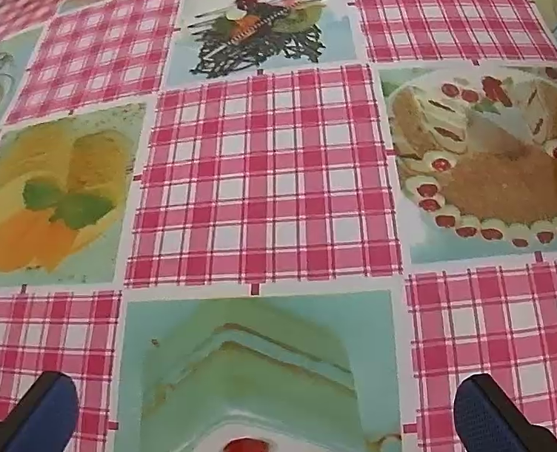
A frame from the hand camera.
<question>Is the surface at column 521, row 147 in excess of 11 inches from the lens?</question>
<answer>No</answer>
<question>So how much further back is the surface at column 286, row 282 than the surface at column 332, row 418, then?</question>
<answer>Approximately 1.2 inches</answer>
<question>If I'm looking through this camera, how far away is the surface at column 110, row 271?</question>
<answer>Approximately 8.0 inches</answer>
